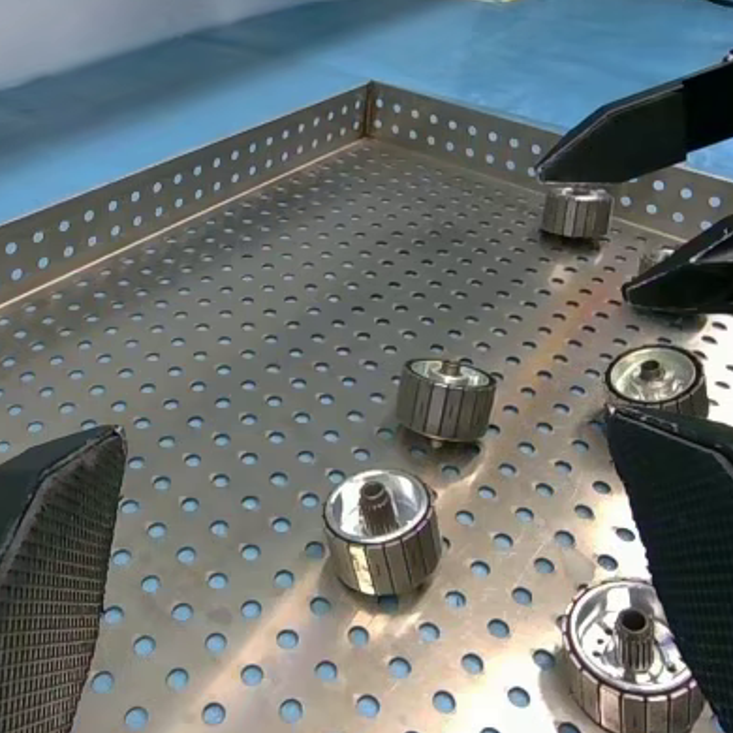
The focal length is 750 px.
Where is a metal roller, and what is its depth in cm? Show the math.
Pixel: (448, 397)
Opposite edges: (400, 392), (490, 407)
Span in the image = sqrt((490 - 400)^2 + (407 - 392)^2) = 91 px
True span: about 3.2 cm
Depth = focal length * true span / span in the image = 750 * 3.2 / 91 = 26.4 cm
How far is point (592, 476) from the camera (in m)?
0.267
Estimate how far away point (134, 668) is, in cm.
20.6
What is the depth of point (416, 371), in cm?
27.1
